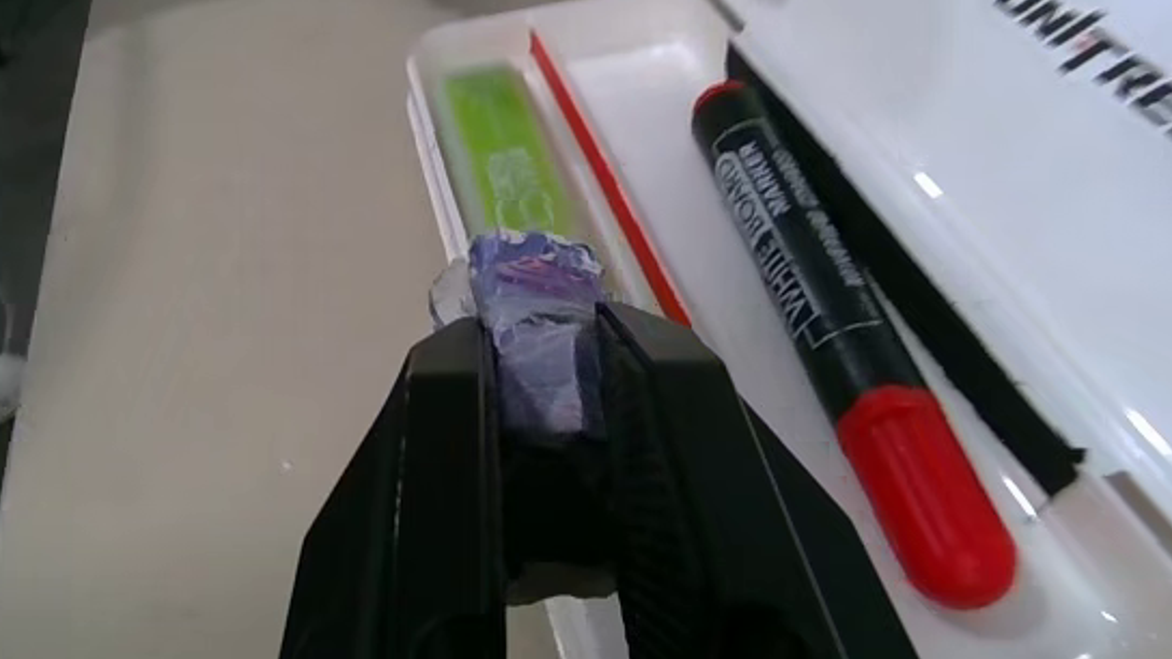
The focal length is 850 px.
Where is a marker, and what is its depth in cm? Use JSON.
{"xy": [946, 533], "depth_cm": 14.2}
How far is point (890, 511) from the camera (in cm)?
14.9
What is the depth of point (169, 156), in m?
0.251
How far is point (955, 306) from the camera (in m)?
0.173
